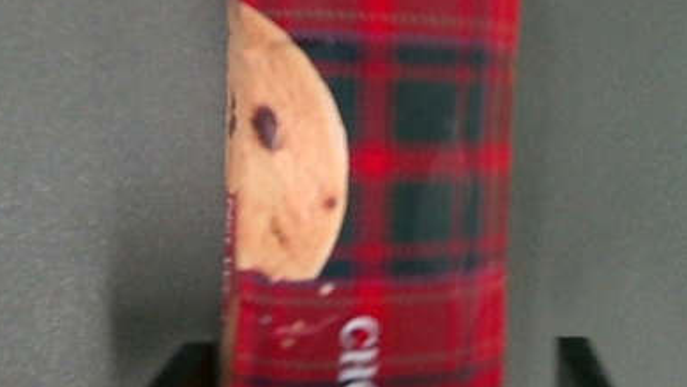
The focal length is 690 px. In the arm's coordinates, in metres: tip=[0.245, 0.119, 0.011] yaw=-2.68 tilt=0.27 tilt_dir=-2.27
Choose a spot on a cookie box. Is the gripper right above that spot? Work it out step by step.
Cookie box: at (375, 280)
Going straight down, the gripper lands at: (381, 348)
Offset right in the picture ≈ -0.009 m
Offset up in the picture ≈ 0.030 m
Picture right, in the arm's axes = (cos(yaw), sin(yaw)) = (cos(-2.68), sin(-2.68)) = (-0.895, -0.445)
Picture up, in the arm's axes = (-sin(yaw), cos(yaw)) = (0.445, -0.895)
Move = offset right × picture right + offset up × picture up = -0.009 × (-0.895, -0.445) + 0.030 × (0.445, -0.895) = (0.021, -0.023) m
Target = tip + move = (0.245, 0.119) + (0.021, -0.023) = (0.266, 0.096) m
Distance to move = √(0.021² + (-0.023)²) = 0.031 m
Lined up (within 0.02 m)? 0.031 ≥ 0.02, so no
